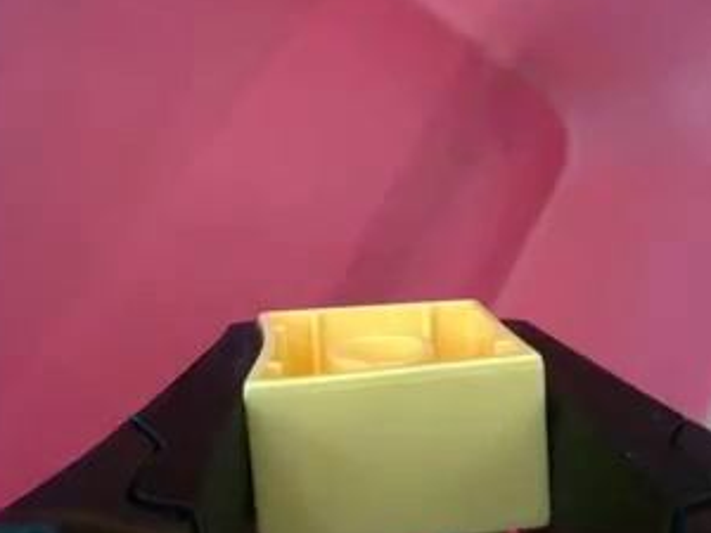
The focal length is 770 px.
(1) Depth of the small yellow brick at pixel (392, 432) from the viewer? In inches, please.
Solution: Approx. 3.2 inches
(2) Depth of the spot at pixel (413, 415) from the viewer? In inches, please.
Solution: Approx. 3.2 inches
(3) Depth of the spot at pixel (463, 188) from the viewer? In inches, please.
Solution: Approx. 7.4 inches
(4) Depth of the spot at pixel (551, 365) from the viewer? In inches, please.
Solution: Approx. 3.6 inches
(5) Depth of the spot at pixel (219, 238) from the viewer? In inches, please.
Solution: Approx. 6.7 inches
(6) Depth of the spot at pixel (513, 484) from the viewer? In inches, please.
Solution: Approx. 3.3 inches
